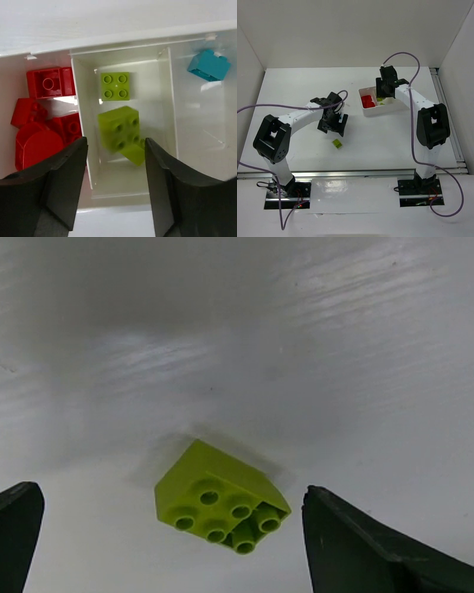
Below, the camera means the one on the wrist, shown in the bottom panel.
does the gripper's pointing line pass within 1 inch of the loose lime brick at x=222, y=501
No

